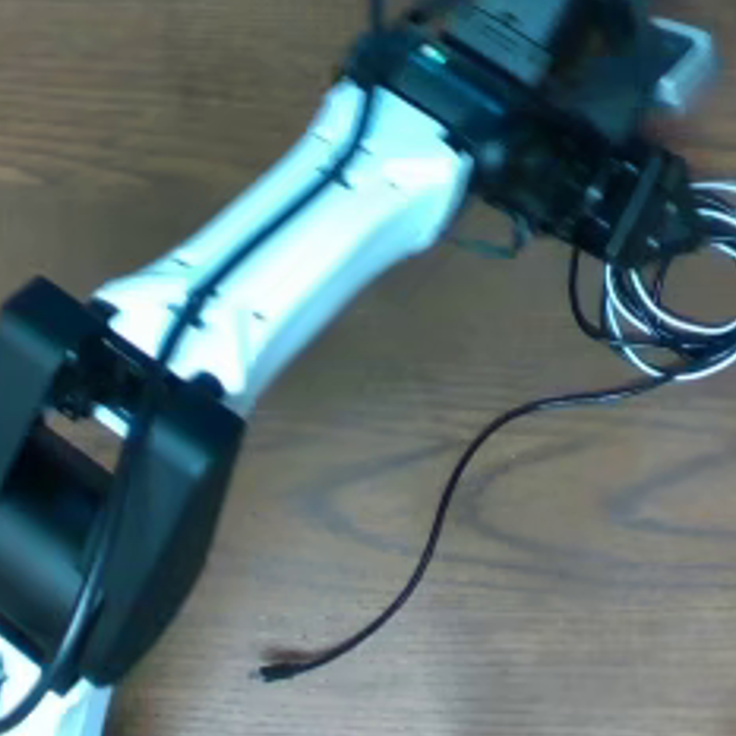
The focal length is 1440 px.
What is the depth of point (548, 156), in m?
0.710
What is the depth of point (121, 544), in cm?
47.7
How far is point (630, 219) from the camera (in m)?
0.727
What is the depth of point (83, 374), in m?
0.511
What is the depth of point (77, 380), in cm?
51.6
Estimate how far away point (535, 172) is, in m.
0.710
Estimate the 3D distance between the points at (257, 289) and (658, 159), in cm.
28.8
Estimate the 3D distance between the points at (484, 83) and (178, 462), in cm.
23.8
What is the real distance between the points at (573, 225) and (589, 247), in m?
0.018
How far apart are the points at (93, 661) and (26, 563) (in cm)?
4.0
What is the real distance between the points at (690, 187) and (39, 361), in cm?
41.1
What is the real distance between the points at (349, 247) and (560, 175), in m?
0.204
